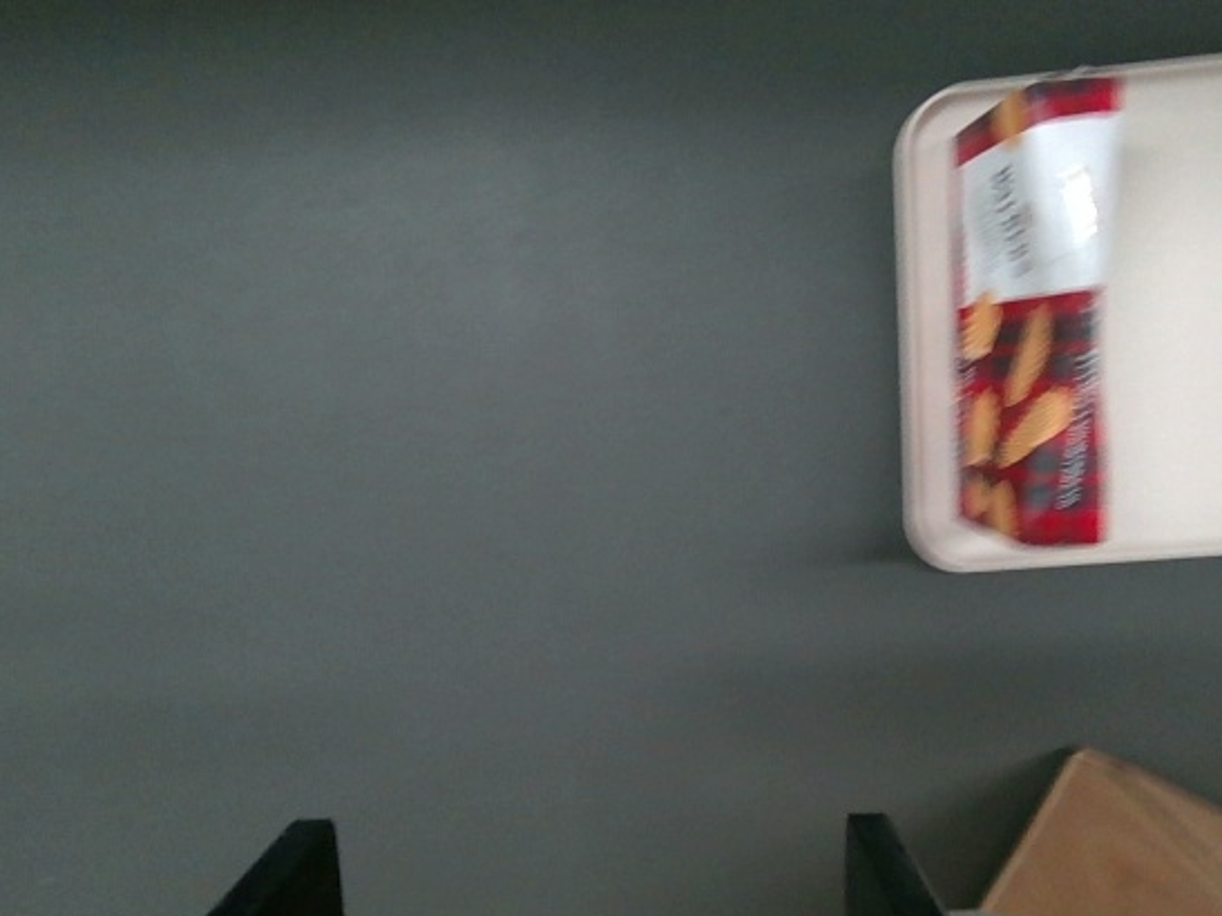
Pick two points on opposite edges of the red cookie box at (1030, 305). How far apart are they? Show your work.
True span ≈ 20.5 cm
Endpoints: (1021, 545), (1039, 83)
Apparent span = sqrt((1039 - 1021)^2 + (545 - 83)^2) = 462 px
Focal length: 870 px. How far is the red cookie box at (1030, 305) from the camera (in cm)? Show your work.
Distance from the camera = focal length * true span / apparent span = 870 * 20.5 / 462 = 38.6 cm
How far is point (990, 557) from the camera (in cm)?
51.1
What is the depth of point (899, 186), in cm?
47.4
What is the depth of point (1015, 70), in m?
0.46
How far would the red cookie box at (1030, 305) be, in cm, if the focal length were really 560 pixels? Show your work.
Distance from the camera = focal length * true span / apparent span = 560 * 20.5 / 462 = 24.8 cm
